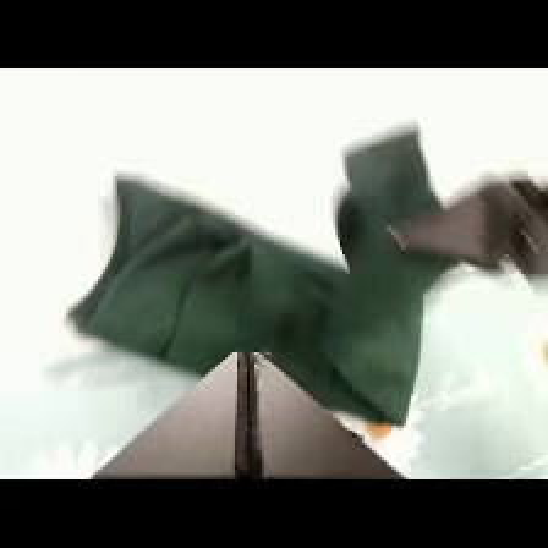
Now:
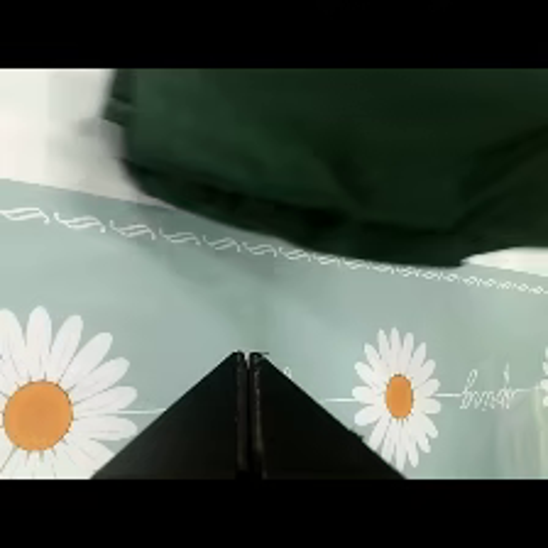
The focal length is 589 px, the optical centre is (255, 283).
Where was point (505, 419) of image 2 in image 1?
[486, 415]
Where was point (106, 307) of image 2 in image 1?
[111, 448]
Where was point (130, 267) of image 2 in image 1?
[122, 411]
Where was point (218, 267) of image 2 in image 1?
[192, 384]
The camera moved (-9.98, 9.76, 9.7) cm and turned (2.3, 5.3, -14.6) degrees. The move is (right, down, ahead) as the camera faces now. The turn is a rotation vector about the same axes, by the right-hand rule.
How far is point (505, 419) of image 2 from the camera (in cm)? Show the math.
Same point in image 1: (486, 415)
Lens distortion: small
Corrected for the turn = (486, 415) rotated by (-2.3, -5.3, 14.6) degrees = (386, 482)
Shift in x = 386 - 505 = -119 px
Pixels from centre = 386 - 255 = 131 px
Depth = (focal length * move right - pixels from centre * move ahead) / shift = (589 * (-9.98) - 131 * 9.7) / (-119) = (-5878.22 - 1270.7) / (-119) = -7148.92 / (-119) = 60.1 cm
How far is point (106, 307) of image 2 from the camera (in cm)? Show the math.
Same point in image 1: (111, 448)
Lens distortion: small
Corrected for the turn = (111, 448) rotated by (-2.3, -5.3, 14.6) degrees = (8, 428)
Shift in y = 428 - 307 = 121 px
Pixels from centre = 428 - 283 = 145 px
Depth = (focal length * move down - pixels from centre * move ahead) / shift = (589 * 9.76 - 145 * 9.7) / 121 = (5748.64 - 1406.5) / 121 = 4342.14 / 121 = 35.9 cm
